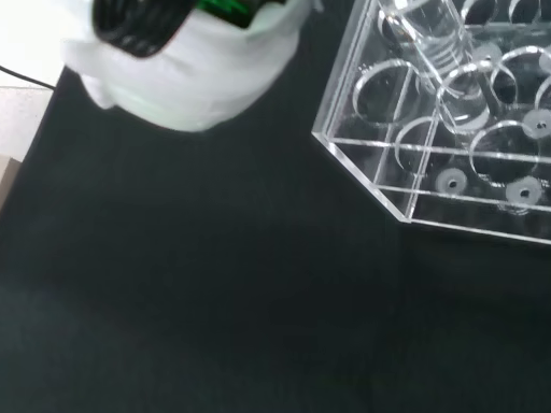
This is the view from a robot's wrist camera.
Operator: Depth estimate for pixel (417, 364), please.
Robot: approx. 224 millimeters
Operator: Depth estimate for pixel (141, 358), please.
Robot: approx. 280 millimeters
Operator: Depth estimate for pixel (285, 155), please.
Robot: approx. 281 millimeters
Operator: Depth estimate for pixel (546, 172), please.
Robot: approx. 225 millimeters
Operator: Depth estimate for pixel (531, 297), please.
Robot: approx. 214 millimeters
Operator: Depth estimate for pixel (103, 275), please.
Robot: approx. 307 millimeters
